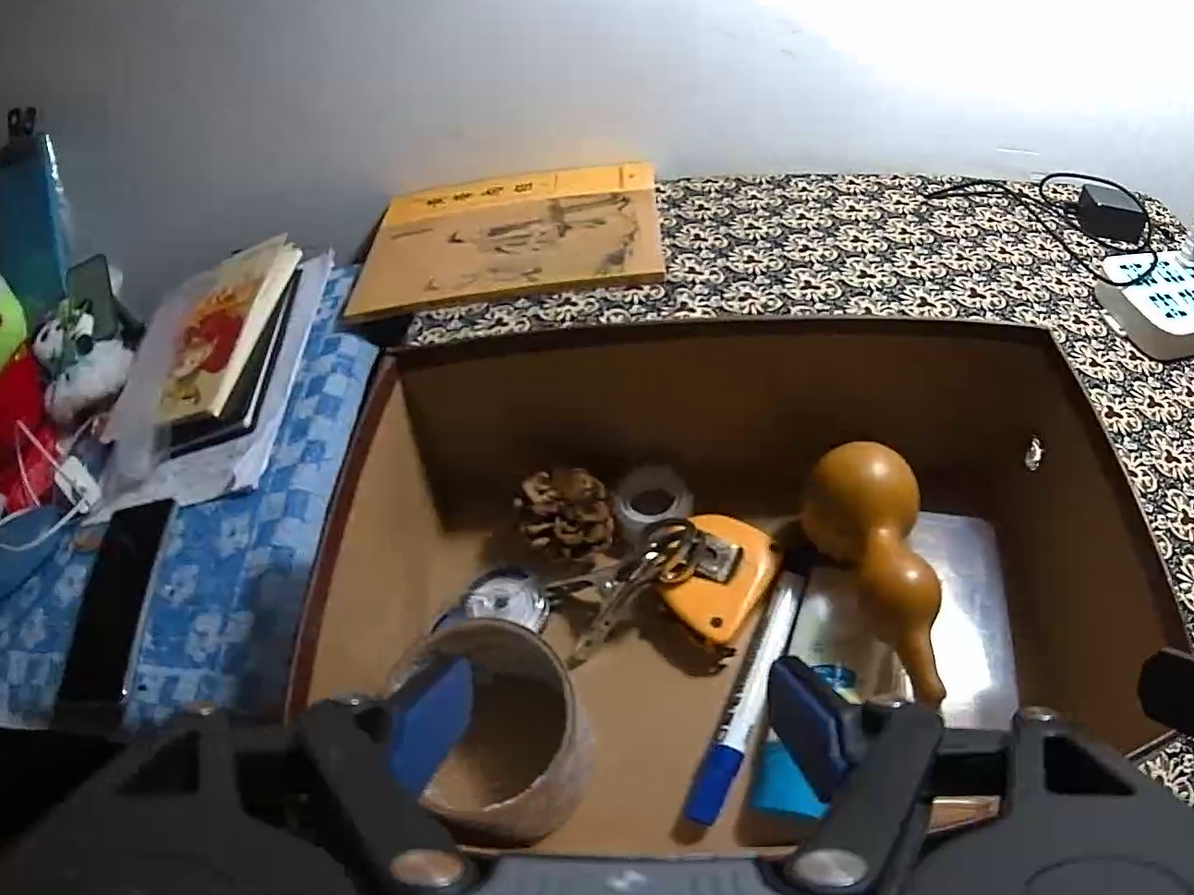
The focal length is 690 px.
Operator: How far is the open cardboard box at 1101,441 from me, looking through this camera?
A) 24.2 cm
B) 50.1 cm
Robot: A
Operator: Order the flat case at 971,589 and the book at 519,243 by distance to the camera: which is closest?
A) the book
B) the flat case
Robot: B
Operator: Quick check: the pinecone at 567,514 wider than 7 cm?
A) Yes
B) No
Robot: B
Operator: Find the distance between the book at 519,243 and the gourd at 879,534.
A) 37.5 cm
B) 77.5 cm
Robot: A
Operator: Give me the range from the camera to the pinecone at 567,514.
A) 32.2 cm
B) 20.7 cm
Robot: A
Operator: If I'm looking through this camera, how far away is the tape measure at 722,580?
A) 16.9 cm
B) 4.9 cm
C) 9.1 cm
D) 31.4 cm
Robot: D
